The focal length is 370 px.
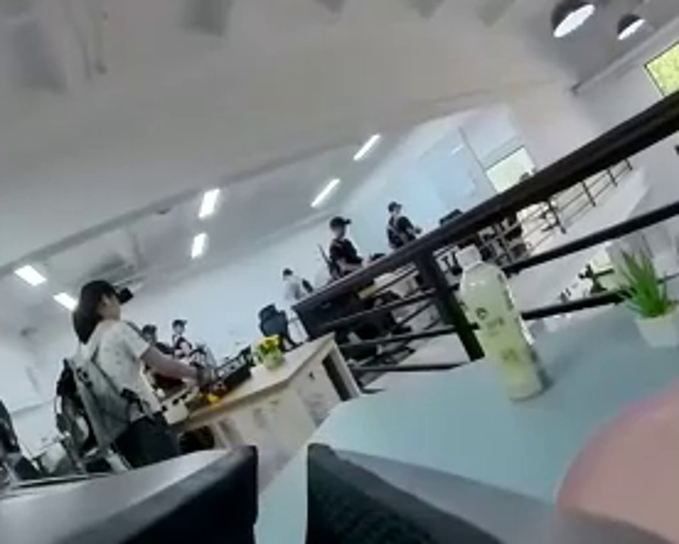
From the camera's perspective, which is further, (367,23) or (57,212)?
(367,23)

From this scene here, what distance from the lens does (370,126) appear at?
3.533 metres

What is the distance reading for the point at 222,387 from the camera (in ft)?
6.024

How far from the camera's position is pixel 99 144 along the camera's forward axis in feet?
7.860

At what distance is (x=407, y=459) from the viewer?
19.31 inches

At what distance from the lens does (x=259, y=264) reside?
575.8 centimetres

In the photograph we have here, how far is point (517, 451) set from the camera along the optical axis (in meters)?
0.386

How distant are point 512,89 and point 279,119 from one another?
361.4 centimetres

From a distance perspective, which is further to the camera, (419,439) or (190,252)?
(190,252)

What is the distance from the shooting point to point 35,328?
4.439 metres

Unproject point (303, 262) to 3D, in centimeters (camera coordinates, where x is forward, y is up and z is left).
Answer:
(600.8, 15.7, 57.4)

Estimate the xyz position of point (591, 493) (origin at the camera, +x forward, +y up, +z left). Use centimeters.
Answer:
(24.2, -16.9, -20.0)

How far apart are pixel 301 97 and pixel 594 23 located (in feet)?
16.308

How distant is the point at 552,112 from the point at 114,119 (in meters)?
6.078

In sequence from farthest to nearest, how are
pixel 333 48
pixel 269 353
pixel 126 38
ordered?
pixel 333 48 → pixel 126 38 → pixel 269 353

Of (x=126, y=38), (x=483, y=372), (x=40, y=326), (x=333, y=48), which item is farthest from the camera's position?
(x=40, y=326)

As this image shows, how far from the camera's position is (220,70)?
2.944 metres

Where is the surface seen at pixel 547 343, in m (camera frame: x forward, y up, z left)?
(0.594, -0.118, -0.352)

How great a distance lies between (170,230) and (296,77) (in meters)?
3.235

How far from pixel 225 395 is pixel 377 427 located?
1.362 metres

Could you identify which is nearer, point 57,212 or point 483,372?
point 483,372

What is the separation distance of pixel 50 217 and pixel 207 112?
1519 millimetres

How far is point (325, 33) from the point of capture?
353.6 cm
